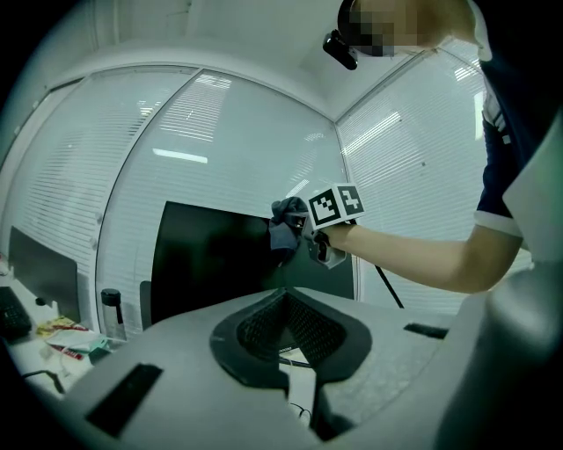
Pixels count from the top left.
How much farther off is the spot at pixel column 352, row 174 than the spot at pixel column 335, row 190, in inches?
28.2 inches.

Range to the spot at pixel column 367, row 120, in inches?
31.0 inches.

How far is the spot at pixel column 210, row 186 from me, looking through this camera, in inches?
18.9 inches.

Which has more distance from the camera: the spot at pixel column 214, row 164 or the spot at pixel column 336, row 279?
The spot at pixel column 214, row 164.

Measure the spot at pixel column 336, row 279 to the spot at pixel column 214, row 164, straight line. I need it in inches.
26.0 inches.

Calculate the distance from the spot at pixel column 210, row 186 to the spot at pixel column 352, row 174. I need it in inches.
37.5 inches.

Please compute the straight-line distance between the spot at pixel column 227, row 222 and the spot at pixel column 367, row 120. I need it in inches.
48.8 inches.

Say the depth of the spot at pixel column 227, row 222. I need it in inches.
12.1 inches.

